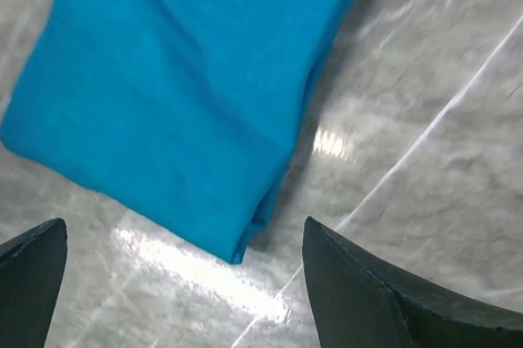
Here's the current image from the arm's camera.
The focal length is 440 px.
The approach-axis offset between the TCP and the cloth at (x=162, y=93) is 4.7 inches.
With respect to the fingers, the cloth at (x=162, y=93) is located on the left.
